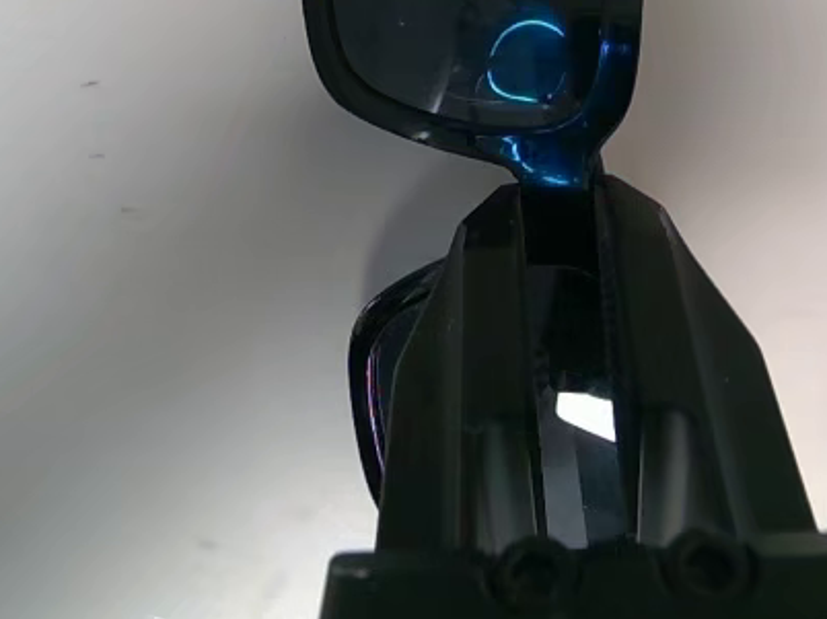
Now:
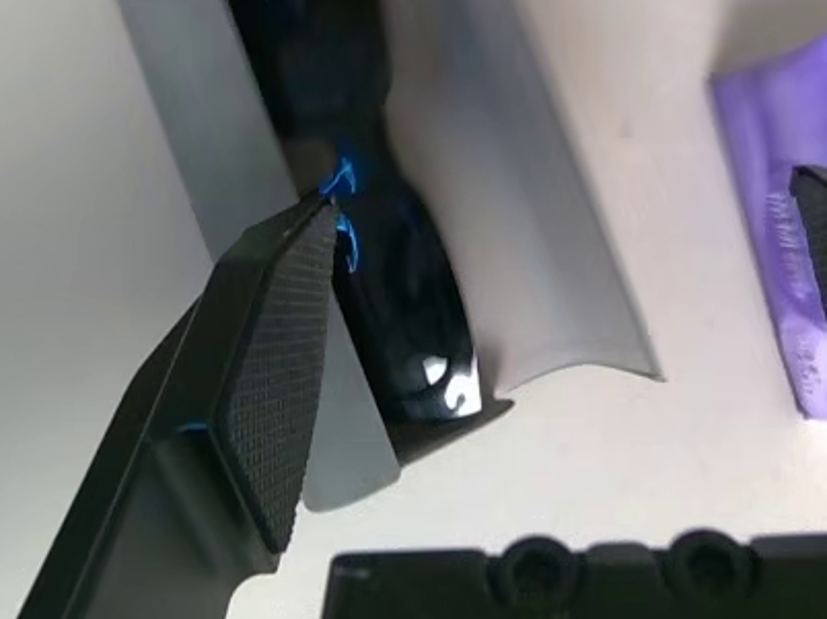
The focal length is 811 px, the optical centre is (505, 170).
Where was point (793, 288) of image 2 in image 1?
out of view
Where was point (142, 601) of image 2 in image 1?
on the gripper
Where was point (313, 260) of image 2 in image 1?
on the gripper
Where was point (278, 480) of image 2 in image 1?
on the gripper
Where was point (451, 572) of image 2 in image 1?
on the gripper
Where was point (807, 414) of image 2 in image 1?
out of view
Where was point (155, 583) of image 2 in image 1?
on the gripper
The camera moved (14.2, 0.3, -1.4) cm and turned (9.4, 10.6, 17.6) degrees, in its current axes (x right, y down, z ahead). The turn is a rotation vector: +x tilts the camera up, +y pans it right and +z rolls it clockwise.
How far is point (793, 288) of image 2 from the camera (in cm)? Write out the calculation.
Match in image 1: out of view, so can't triangulate
Depth by eye ≈ 25.5 cm
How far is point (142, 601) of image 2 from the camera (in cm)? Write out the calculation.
Match in image 1: it moves with the camera, so can't triangulate
Depth by eye ≈ 7.4 cm
